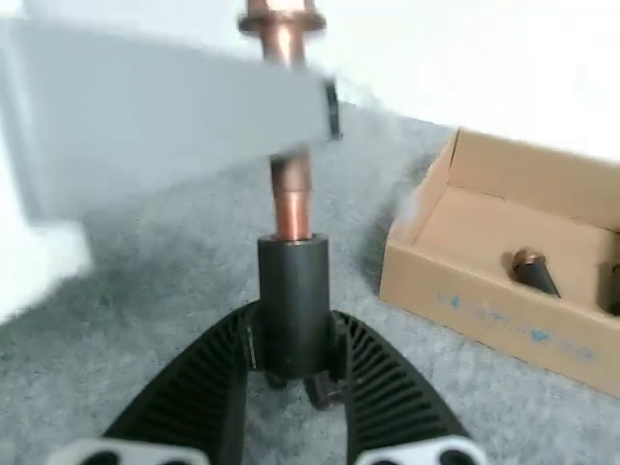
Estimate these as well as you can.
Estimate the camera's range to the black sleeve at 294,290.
About 10.6 centimetres.
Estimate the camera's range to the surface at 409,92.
About 45.5 centimetres.
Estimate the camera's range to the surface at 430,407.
About 8.4 centimetres.
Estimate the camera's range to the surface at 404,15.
About 41.3 centimetres.
